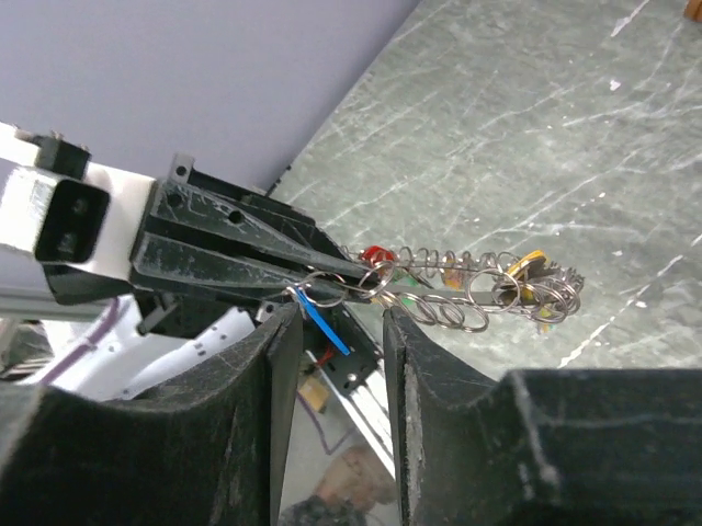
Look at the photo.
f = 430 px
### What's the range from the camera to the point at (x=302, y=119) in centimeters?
72.7cm

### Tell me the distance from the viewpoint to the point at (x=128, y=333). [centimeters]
37.0cm

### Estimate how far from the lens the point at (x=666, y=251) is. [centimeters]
45.1cm

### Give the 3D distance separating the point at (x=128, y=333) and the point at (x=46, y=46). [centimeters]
33.9cm

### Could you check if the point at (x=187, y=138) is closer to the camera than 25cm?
No

